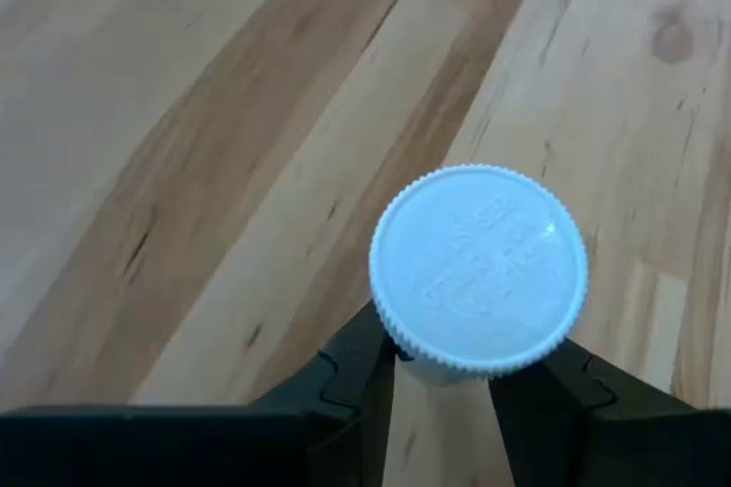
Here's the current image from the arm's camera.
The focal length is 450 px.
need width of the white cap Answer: 32 millimetres.
